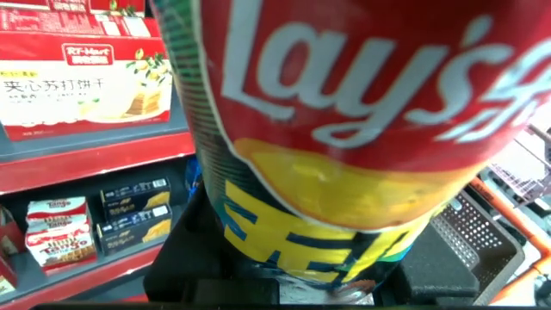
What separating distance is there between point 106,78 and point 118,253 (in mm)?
515

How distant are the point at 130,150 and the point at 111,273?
43.1cm

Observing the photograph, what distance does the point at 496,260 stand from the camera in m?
0.588

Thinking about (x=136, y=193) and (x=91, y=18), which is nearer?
(x=91, y=18)

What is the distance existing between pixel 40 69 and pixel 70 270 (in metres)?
0.531

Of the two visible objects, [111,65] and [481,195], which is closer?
[111,65]

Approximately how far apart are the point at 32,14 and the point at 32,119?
0.125 metres

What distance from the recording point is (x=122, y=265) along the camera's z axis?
705 mm

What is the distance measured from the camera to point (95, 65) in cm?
34.6

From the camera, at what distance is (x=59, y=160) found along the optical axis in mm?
381

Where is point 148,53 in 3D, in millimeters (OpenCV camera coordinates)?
(-164, -133, 374)

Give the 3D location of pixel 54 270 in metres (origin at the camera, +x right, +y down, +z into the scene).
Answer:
(-0.485, 0.261, 0.627)

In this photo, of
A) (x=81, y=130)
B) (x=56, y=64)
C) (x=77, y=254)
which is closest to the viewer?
(x=56, y=64)

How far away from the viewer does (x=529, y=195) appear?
1401mm

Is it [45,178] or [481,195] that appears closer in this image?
[45,178]

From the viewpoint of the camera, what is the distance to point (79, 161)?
15.63 inches

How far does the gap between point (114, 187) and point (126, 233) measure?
0.437ft

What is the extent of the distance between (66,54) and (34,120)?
0.346 feet

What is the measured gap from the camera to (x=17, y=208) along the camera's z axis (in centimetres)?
62.0

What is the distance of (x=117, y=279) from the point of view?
713 millimetres

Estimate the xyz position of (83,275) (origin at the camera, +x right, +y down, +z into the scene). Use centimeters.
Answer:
(-44.0, 28.4, 65.4)

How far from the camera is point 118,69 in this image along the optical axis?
0.367 metres

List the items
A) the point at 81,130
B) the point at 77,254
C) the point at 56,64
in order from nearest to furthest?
1. the point at 56,64
2. the point at 81,130
3. the point at 77,254
